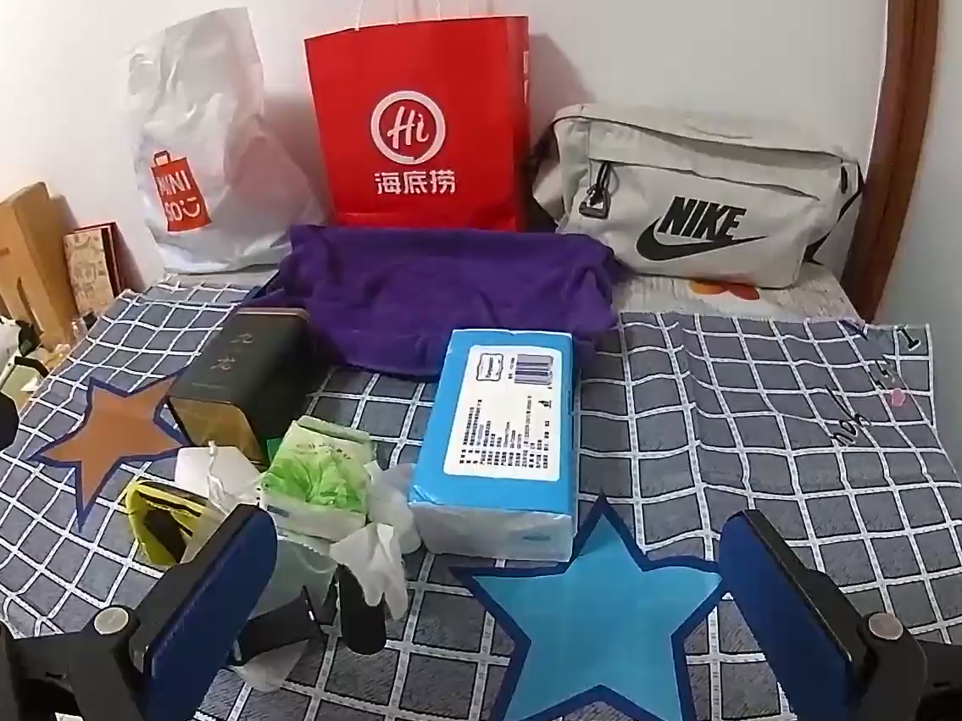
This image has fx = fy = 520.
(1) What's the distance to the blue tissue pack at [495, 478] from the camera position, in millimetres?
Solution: 278 millimeters
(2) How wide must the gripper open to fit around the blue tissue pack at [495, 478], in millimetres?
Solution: 88 millimeters
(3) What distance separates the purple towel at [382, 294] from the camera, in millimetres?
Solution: 533 millimeters
